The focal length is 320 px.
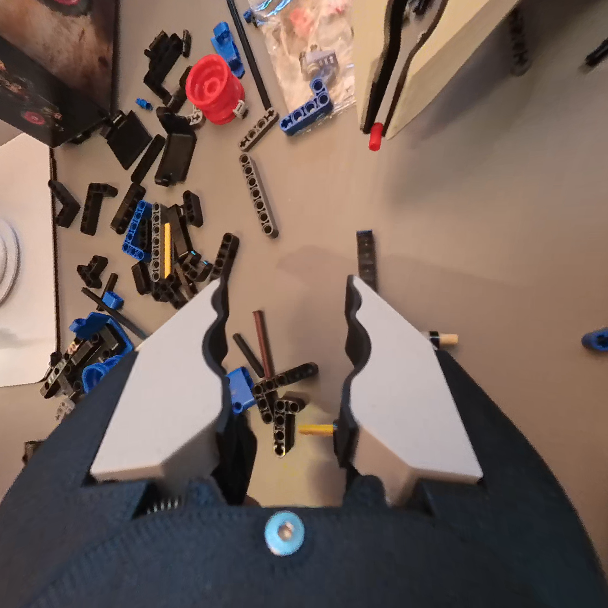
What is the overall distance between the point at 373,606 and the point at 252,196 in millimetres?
185

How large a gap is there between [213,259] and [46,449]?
0.153 metres

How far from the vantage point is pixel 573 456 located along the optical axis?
134 mm

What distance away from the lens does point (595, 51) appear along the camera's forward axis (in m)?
0.142

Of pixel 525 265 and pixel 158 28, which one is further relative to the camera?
pixel 158 28

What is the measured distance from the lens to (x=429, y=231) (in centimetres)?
16.1

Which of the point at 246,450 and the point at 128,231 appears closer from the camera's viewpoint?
the point at 246,450

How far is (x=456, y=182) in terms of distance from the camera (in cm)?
15.9

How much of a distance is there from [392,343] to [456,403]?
2.4 centimetres

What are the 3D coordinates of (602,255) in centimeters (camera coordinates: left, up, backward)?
(-12.2, 2.0, -13.8)

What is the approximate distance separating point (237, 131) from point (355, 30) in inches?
4.39

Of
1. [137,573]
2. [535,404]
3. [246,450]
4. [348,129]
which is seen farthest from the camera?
[348,129]

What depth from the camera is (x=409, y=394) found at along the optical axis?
7.8 cm

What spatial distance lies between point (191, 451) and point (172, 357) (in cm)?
3.0

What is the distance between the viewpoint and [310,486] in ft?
0.553

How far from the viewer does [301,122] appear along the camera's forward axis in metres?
0.183

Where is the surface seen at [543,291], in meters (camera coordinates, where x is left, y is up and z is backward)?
(-0.103, 0.005, -0.143)

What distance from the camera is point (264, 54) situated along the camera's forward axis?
20.6 centimetres

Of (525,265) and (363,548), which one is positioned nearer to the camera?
(363,548)

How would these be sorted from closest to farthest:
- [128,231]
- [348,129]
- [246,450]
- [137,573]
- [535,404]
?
1. [137,573]
2. [246,450]
3. [535,404]
4. [348,129]
5. [128,231]

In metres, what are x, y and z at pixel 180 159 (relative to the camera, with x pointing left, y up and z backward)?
(0.086, 0.098, -0.216)

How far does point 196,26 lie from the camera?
225 mm

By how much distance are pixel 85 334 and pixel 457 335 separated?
238mm
